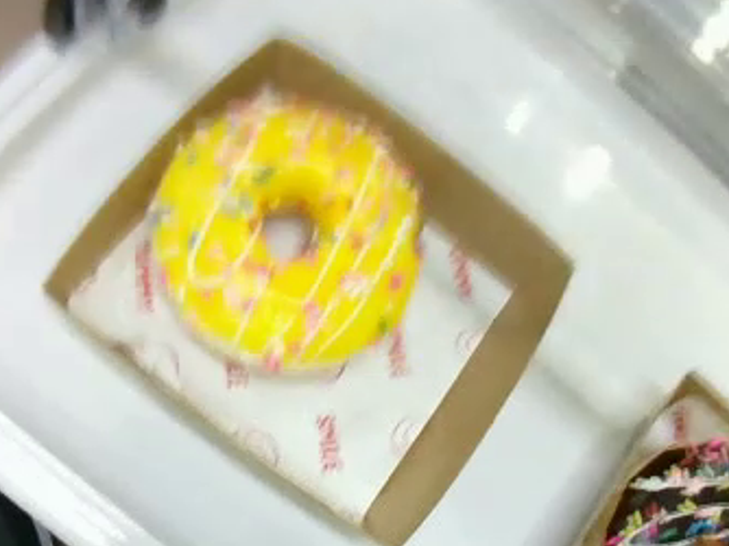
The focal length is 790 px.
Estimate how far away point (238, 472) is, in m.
0.268
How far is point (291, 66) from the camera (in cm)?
27.6
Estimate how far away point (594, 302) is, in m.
0.315
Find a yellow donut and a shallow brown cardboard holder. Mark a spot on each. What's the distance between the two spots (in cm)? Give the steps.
Yellow donut: pixel (282, 156), depth: about 25.2 cm
Shallow brown cardboard holder: pixel (465, 210), depth: about 28.5 cm
Offset across the image: about 6.7 cm
Depth offset = 28.5 - 25.2 = 3.3 cm
Total distance = sqrt(offset across the image^2 + depth offset^2) = sqrt(6.7^2 + 3.3^2) = 7.5 cm
